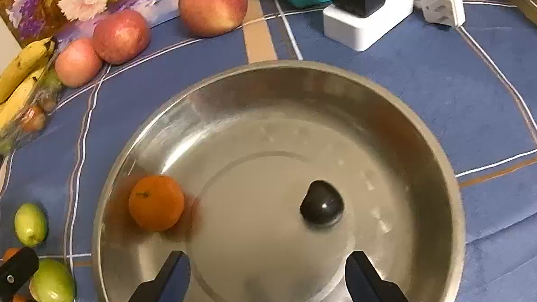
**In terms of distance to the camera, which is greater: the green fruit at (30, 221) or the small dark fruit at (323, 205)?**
The green fruit

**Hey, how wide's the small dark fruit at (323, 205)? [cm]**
Around 2.4 cm

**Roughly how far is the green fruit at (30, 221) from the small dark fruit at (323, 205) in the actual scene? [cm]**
Around 26.9 cm

